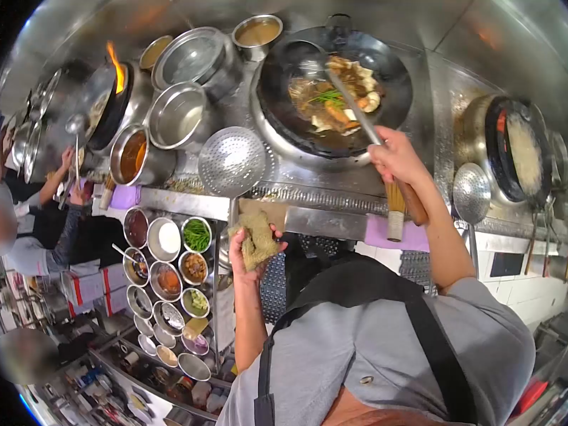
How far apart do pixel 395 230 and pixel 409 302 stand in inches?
14.91

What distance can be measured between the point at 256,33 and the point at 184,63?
1.165 ft

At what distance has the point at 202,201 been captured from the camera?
2.338 ft

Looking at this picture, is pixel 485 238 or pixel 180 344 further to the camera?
pixel 180 344

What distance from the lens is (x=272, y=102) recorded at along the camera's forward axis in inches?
21.75

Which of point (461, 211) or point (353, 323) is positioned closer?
point (353, 323)

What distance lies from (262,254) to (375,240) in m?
0.374

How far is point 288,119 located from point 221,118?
1.138ft

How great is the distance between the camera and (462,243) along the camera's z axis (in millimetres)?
308

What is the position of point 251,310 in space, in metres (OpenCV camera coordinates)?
(-0.076, 0.220, 0.457)

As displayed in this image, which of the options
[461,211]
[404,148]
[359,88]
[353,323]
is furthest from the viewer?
[461,211]

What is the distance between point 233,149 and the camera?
72.8 cm

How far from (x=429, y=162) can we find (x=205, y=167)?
2.632 feet

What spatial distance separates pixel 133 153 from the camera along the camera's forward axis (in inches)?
26.40

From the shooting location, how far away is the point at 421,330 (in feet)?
0.620

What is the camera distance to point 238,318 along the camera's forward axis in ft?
1.489

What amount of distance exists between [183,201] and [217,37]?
628 mm

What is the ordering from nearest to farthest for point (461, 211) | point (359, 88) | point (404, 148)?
point (404, 148), point (359, 88), point (461, 211)

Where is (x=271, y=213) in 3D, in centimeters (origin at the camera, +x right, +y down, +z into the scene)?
(-4.0, 0.1, 67.6)

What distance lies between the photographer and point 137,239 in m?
0.717

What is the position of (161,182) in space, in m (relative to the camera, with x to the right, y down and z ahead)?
(-0.503, -0.122, 0.780)

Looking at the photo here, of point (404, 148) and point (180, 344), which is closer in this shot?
point (404, 148)

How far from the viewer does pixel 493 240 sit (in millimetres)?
586
